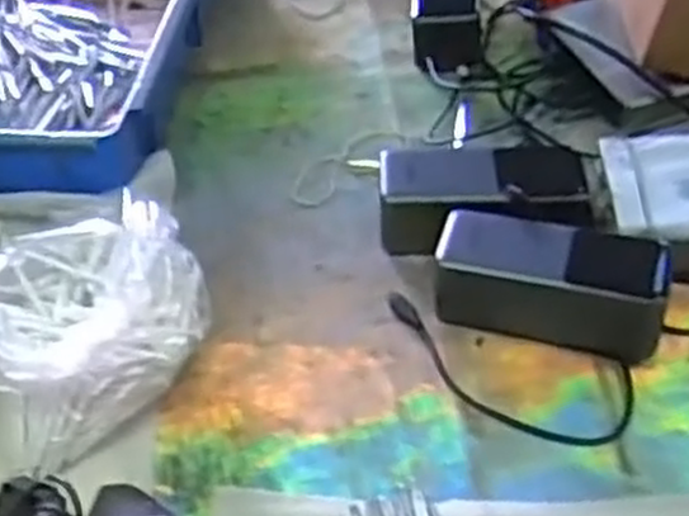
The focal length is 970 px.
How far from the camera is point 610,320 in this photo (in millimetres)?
581

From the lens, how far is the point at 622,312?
57.6cm

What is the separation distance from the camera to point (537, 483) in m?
0.535

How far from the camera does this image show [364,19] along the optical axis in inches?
34.55

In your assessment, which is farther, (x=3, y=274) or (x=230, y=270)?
(x=230, y=270)

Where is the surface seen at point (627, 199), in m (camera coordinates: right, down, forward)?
(0.179, -0.037, 0.632)

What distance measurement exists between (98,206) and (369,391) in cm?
22.7

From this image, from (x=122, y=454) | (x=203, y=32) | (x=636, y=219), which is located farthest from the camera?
(x=203, y=32)

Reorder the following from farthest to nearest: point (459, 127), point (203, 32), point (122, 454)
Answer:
point (203, 32), point (459, 127), point (122, 454)

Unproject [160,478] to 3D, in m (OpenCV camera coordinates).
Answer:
(-0.103, 0.124, 0.539)

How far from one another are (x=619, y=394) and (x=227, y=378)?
230 mm

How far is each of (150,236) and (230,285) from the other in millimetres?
88

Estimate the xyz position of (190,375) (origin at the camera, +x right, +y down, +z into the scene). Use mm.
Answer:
(-95, 73, 595)

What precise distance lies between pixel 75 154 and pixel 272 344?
0.190 meters

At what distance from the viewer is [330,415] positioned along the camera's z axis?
22.44 inches

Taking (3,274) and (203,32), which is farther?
(203,32)

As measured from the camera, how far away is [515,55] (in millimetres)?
820

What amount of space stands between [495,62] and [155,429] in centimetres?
44.4

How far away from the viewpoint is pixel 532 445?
0.545 meters

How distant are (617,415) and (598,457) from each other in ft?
0.100

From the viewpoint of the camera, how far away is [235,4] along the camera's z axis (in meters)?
0.888

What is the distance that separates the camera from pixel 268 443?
55.8cm

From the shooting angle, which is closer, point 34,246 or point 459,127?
point 34,246
